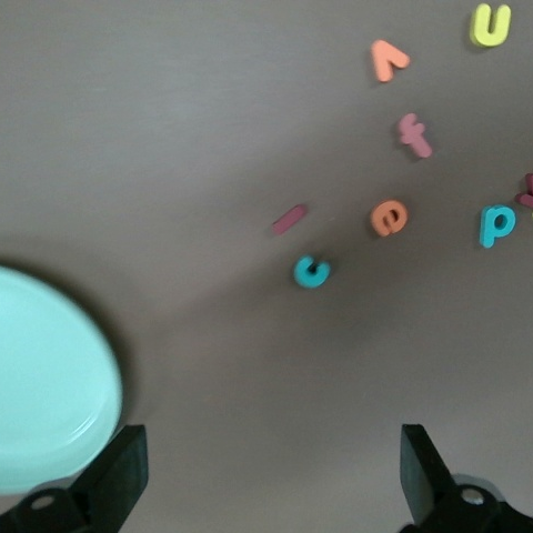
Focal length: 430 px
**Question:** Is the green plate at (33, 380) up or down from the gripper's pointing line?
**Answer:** It's down in the gripper's frame.

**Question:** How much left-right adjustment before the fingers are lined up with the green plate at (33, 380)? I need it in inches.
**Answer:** Just about 8.0 inches to the left.

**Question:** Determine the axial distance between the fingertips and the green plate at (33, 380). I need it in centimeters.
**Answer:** Around 17.1 centimeters to go.

